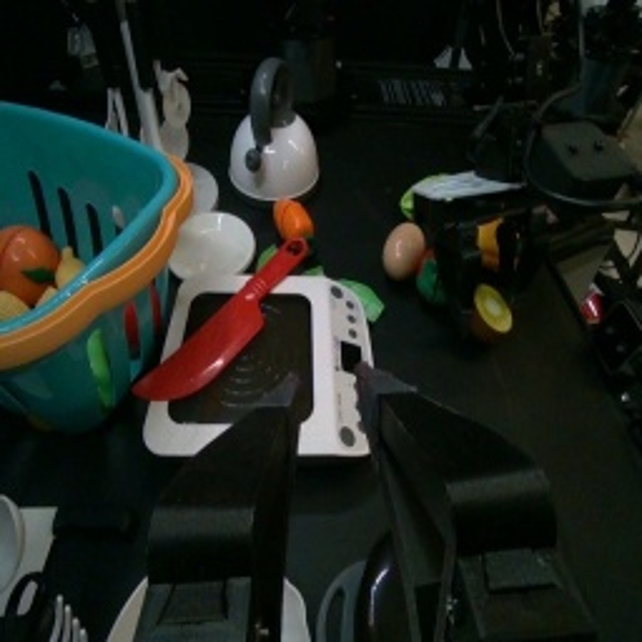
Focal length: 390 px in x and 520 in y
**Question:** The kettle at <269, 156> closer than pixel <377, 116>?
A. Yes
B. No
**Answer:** A. Yes

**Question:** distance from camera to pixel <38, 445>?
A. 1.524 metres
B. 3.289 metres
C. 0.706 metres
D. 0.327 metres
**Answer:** D. 0.327 metres

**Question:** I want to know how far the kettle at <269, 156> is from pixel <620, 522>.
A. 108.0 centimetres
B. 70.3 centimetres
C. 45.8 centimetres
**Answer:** C. 45.8 centimetres

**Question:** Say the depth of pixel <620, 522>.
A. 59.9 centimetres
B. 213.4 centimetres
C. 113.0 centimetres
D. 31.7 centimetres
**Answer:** D. 31.7 centimetres

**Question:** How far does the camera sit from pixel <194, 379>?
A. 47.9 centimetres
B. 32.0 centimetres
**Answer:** B. 32.0 centimetres

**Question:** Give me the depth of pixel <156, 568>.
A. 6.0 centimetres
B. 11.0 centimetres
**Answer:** A. 6.0 centimetres

